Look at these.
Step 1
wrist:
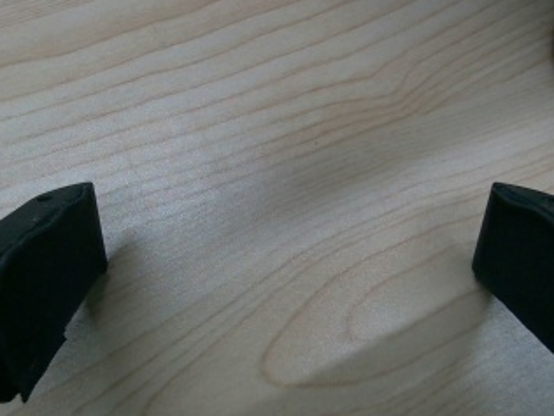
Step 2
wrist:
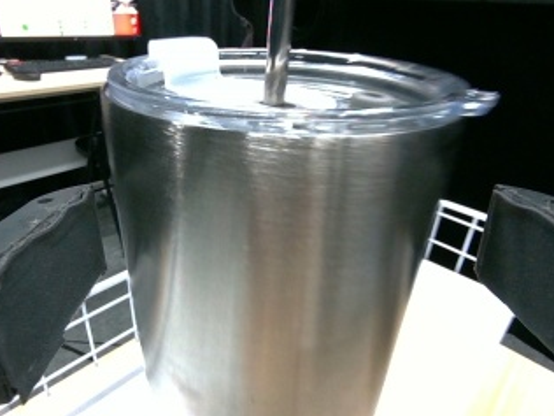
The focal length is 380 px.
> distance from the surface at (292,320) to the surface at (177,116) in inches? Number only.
1.9
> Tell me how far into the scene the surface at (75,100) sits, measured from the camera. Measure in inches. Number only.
74.7
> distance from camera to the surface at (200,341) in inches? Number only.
3.4
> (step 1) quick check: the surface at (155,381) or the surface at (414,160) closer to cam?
surface at (155,381)
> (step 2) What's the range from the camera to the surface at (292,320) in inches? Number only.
3.2
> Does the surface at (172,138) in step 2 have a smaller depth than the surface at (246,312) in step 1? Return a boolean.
True
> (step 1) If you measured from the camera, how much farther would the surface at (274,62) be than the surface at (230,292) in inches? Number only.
1.1
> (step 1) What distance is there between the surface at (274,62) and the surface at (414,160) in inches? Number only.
2.1
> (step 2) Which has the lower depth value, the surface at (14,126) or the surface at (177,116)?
surface at (177,116)
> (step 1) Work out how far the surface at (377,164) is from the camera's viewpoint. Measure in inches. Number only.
4.3
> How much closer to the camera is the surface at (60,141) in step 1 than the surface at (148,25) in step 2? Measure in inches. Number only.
71.2
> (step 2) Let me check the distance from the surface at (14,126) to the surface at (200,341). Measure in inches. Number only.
81.7
